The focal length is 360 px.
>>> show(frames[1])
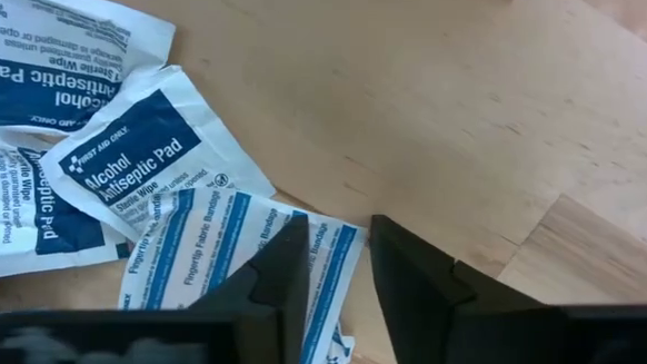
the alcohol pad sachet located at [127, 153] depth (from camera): 9.6cm
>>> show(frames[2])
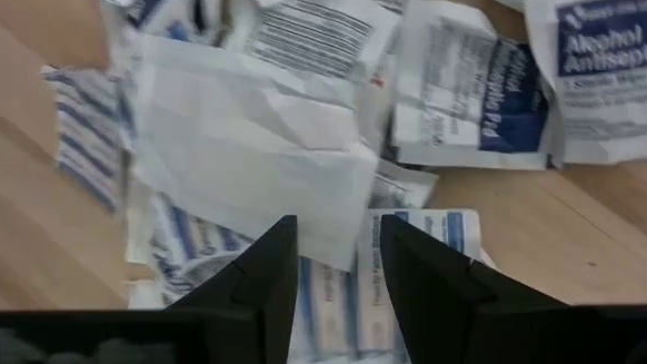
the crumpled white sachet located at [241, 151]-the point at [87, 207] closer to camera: the crumpled white sachet located at [241, 151]
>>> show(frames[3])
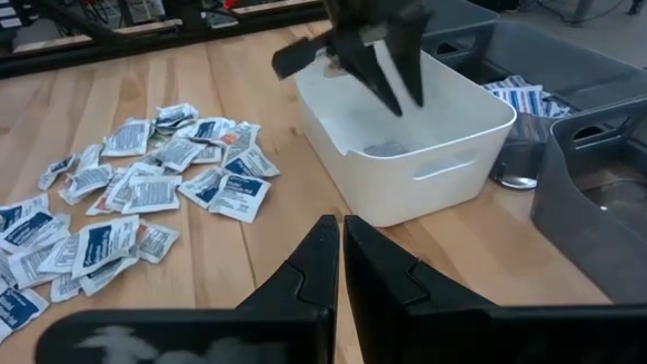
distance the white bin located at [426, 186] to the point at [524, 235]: 8.9cm
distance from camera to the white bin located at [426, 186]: 28.0cm
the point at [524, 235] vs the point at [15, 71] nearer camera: the point at [524, 235]
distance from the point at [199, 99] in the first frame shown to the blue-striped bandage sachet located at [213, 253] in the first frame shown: 4.7cm
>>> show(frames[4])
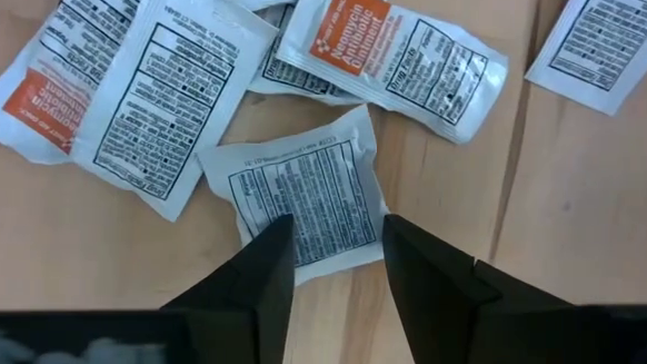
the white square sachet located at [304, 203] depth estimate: 10.5cm
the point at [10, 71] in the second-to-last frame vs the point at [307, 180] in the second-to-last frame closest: the point at [307, 180] in the second-to-last frame
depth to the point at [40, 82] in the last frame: 9.2cm
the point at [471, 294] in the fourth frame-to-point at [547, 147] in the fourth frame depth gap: 4.8cm
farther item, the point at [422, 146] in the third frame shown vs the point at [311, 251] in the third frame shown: the point at [422, 146] in the third frame shown
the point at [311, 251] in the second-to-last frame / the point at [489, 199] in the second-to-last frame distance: 28.3cm
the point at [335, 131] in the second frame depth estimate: 11.3cm
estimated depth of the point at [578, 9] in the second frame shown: 8.8cm
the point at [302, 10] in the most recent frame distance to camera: 9.3cm
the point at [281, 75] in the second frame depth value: 11.4cm
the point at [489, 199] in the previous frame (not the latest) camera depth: 32.1cm
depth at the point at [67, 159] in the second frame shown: 17.2cm
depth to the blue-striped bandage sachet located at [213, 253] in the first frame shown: 11.2cm
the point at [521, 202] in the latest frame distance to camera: 11.5cm
